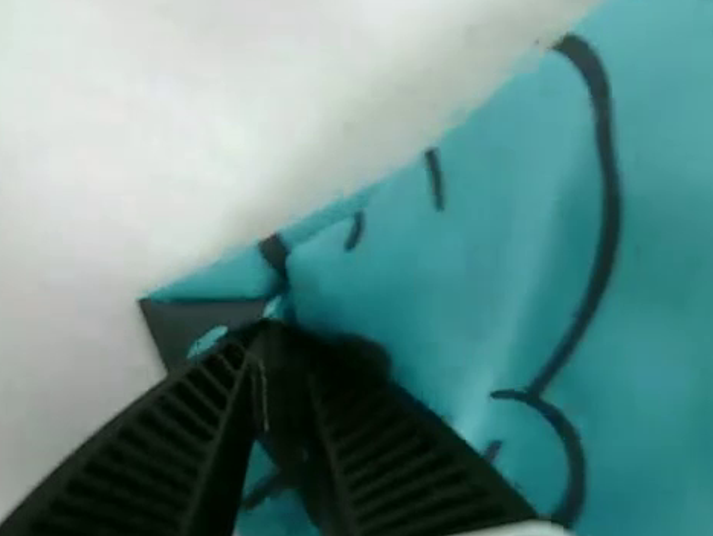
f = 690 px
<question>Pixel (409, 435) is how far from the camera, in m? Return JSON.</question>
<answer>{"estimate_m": 0.099}</answer>
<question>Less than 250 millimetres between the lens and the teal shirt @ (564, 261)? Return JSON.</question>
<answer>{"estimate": true}</answer>
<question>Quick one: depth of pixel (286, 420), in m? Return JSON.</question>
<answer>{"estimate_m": 0.118}</answer>
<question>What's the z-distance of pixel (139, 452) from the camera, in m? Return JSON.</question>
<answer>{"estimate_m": 0.094}</answer>
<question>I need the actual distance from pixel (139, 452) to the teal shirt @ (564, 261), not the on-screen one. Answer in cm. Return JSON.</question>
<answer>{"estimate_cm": 7.3}</answer>
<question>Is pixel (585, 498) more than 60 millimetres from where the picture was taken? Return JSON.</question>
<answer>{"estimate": true}</answer>
